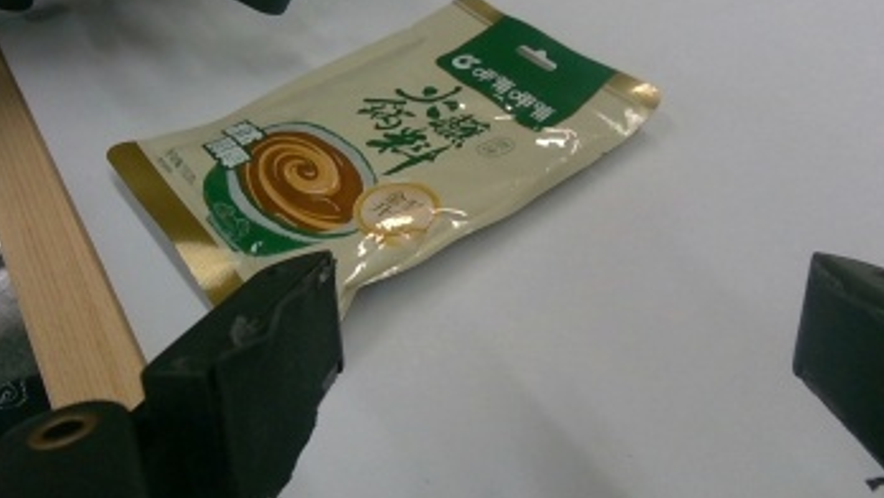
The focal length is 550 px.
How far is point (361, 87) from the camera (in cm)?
24.5
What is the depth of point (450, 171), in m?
0.21
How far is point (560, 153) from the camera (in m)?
0.22
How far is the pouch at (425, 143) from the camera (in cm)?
21.6
